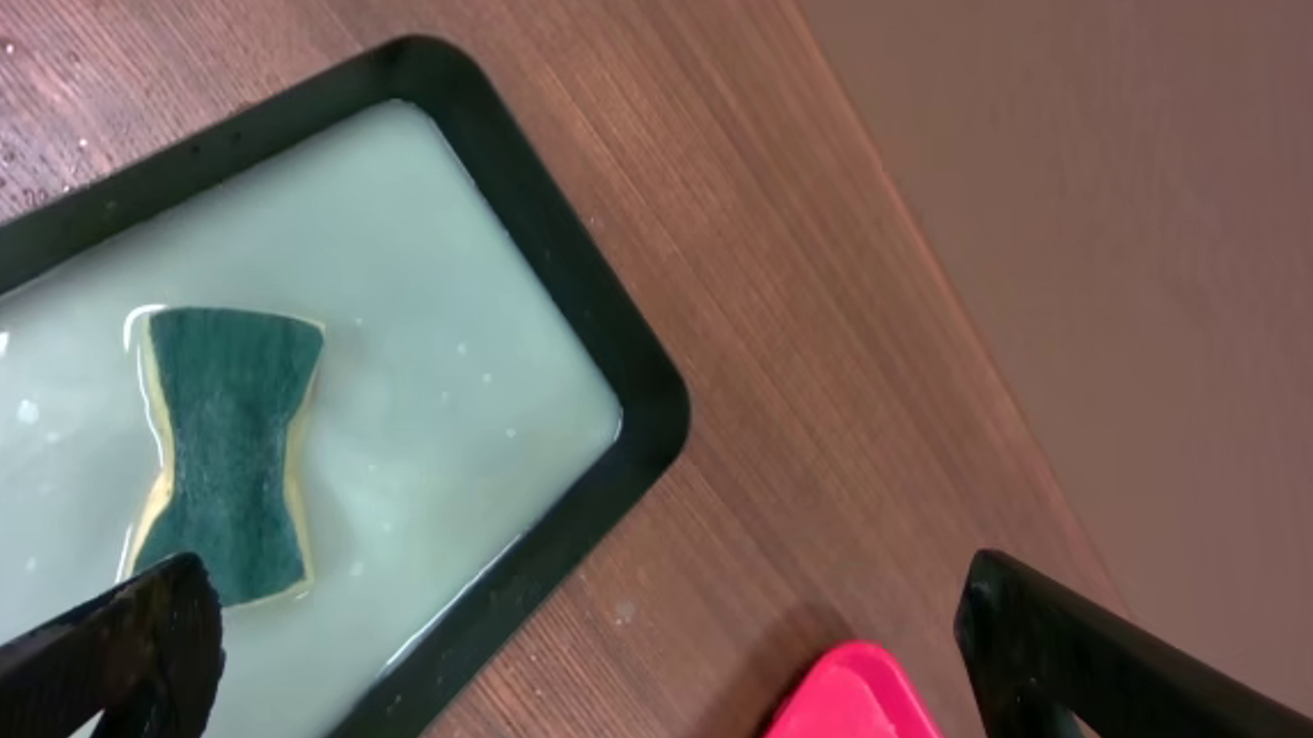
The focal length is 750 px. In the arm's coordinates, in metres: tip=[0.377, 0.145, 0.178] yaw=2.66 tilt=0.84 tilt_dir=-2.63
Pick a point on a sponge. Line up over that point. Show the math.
Sponge: at (230, 360)
Spot straight below the gripper: (298, 525)
Offset right in the image ≈ -0.029 m
Offset up in the image ≈ 0.049 m
Image right, in the arm's axes = (cos(yaw), sin(yaw)) = (cos(2.66), sin(2.66)) = (-0.886, 0.463)
Image up, in the arm's axes = (-sin(yaw), cos(yaw)) = (-0.463, -0.886)
Move = offset right × image right + offset up × image up = -0.029 × (-0.886, 0.463) + 0.049 × (-0.463, -0.886) = (0.003, -0.057) m
Goal = tip + move = (0.377, 0.145) + (0.003, -0.057) = (0.380, 0.088) m
Length of the move = √(0.003² + (-0.057)²) = 0.057 m
Lined up before moving (within 0.02 m)? 0.057 ≥ 0.02, so no
